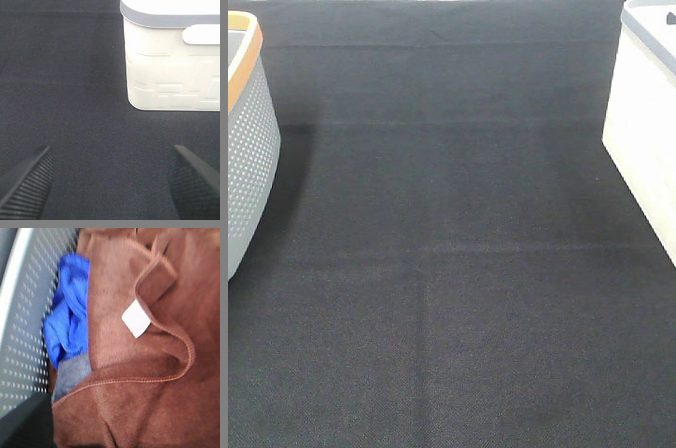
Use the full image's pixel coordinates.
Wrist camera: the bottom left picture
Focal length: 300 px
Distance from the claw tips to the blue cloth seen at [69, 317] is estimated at 0.255 m.
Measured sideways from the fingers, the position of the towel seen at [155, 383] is 0.015 m to the right.
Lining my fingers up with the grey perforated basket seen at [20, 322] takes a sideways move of 0.112 m to the left.
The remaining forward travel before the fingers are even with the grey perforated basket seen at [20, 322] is 0.173 m.
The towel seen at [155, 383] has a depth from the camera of 0.286 m.
